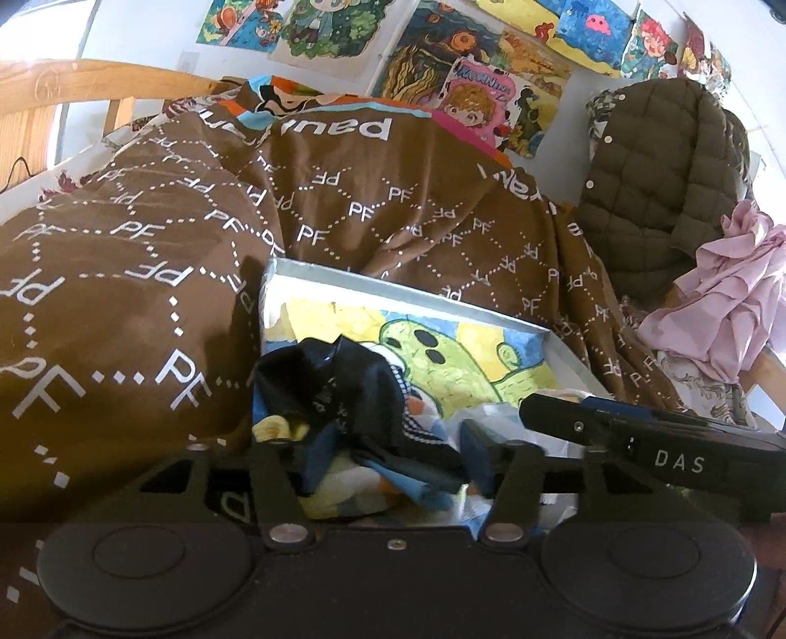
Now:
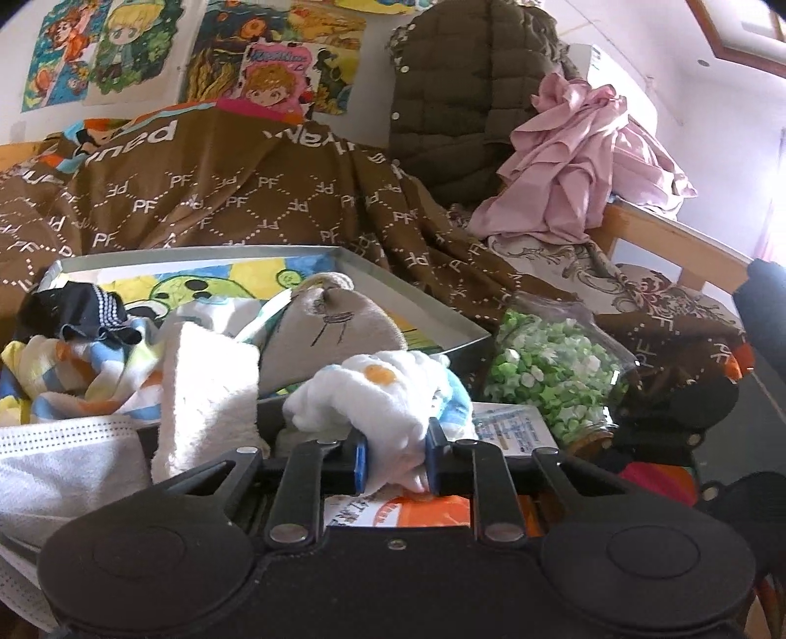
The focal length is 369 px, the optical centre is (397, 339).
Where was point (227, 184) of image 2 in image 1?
[445, 216]
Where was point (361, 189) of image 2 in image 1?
[565, 265]
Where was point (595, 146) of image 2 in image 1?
[766, 290]
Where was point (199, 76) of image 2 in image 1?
[399, 72]
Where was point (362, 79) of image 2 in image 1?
[556, 129]
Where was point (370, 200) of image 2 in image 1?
[574, 283]
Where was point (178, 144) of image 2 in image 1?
[393, 149]
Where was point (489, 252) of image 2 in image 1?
[660, 371]
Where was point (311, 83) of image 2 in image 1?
[509, 117]
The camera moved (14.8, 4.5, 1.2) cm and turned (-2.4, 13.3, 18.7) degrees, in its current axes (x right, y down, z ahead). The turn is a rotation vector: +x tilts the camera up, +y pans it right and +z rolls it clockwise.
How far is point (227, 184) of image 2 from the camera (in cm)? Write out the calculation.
Same point in image 1: (445, 216)
Lens distortion: too large to triangulate
Estimated depth ≈ 47.4 cm
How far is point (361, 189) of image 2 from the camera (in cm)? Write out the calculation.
Same point in image 1: (565, 265)
Lens distortion: too large to triangulate
Estimated depth ≈ 58.5 cm
